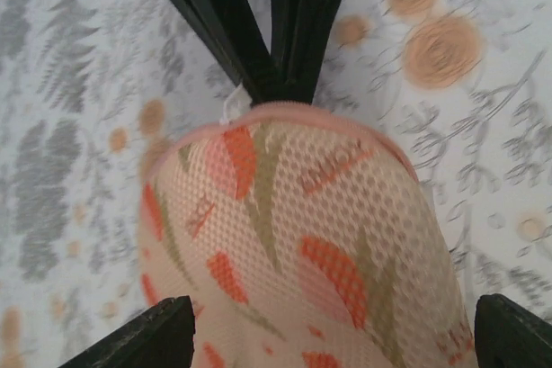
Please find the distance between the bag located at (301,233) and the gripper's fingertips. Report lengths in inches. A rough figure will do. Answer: I'd put it at 1 in.
